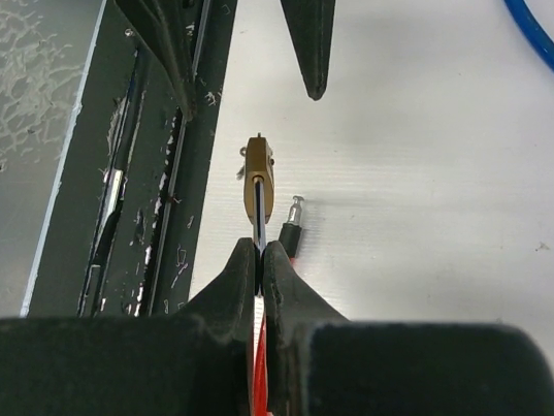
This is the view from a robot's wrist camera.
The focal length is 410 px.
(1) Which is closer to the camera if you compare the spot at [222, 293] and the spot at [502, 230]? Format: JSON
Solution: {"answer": "spot at [222, 293]"}
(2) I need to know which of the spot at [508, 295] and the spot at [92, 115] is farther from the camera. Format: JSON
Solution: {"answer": "spot at [92, 115]"}
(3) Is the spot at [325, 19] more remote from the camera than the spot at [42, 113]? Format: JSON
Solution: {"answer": false}
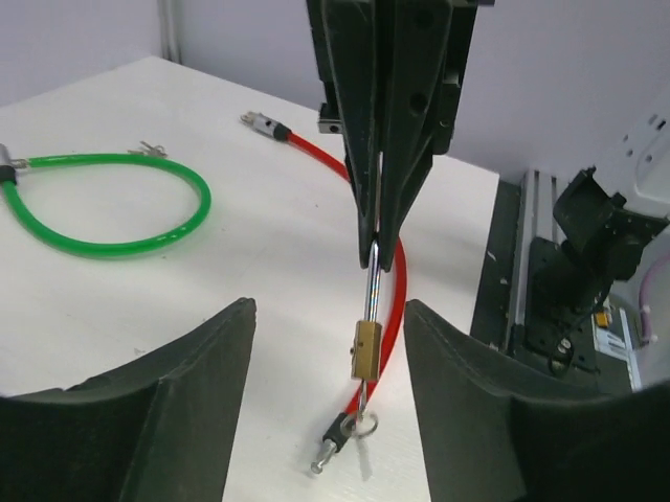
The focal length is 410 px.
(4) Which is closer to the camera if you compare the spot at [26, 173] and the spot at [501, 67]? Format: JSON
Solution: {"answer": "spot at [26, 173]"}
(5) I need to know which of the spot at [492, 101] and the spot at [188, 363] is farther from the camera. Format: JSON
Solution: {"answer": "spot at [492, 101]"}
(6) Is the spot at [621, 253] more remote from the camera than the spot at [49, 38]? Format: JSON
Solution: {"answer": false}
